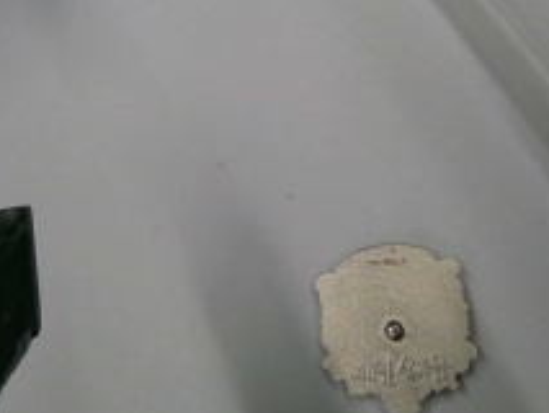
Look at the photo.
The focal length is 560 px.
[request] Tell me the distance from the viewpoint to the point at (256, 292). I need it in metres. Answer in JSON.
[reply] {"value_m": 0.145}
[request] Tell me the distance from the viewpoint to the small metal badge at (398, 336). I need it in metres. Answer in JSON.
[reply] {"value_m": 0.134}
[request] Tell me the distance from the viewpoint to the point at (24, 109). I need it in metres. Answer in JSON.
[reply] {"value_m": 0.176}
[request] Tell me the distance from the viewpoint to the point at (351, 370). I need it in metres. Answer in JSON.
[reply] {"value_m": 0.134}
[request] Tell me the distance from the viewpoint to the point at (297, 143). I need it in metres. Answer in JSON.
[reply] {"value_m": 0.156}
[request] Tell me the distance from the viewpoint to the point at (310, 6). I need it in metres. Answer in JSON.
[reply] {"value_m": 0.168}
